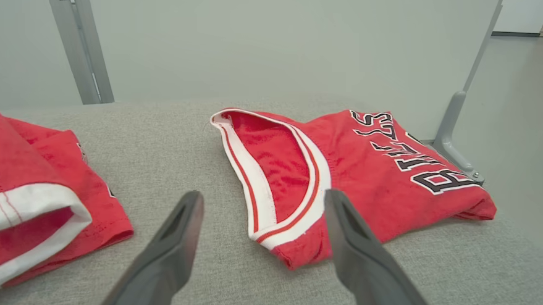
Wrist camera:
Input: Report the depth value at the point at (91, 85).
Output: ~69.2 cm
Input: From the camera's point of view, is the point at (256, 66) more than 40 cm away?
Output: yes
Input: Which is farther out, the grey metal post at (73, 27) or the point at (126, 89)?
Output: the point at (126, 89)
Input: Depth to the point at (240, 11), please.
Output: ~68.9 cm
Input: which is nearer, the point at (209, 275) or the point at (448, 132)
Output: the point at (209, 275)
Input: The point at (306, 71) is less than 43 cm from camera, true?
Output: no
